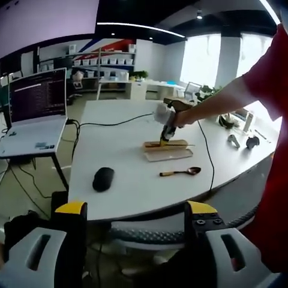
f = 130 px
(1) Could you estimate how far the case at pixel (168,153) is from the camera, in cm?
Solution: 59cm
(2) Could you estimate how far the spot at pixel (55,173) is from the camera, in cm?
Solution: 136cm
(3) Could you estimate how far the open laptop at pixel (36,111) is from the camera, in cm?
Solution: 43cm
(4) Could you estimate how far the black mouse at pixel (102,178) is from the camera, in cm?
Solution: 38cm
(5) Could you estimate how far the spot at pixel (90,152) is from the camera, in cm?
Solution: 53cm
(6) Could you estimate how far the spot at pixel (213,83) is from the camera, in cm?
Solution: 271cm
